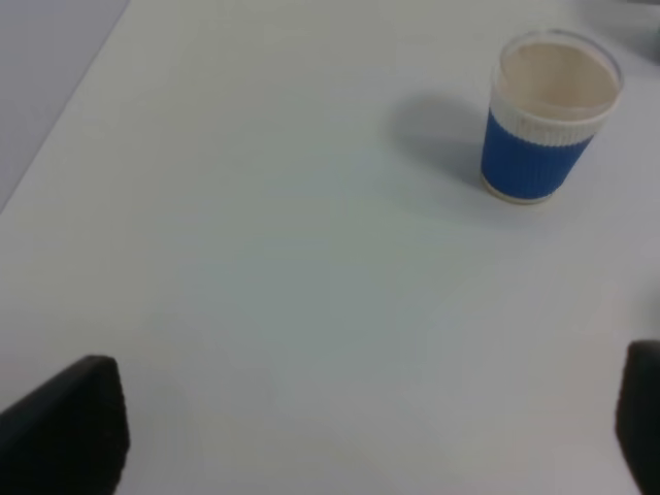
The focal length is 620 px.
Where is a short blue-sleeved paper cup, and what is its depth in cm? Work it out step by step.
Position in the image: (547, 114)
Endpoints: (518, 201), (574, 33)
Apparent size = √((574 - 518)² + (201 - 33)²) = 177 px
Real size ≈ 10.7 cm
Distance = focal length × real size / apparent size = 620 × 10.7 / 177 = 37.5 cm
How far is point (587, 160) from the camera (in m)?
0.446
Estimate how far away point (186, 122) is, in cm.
47.3
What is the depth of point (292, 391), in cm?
34.8
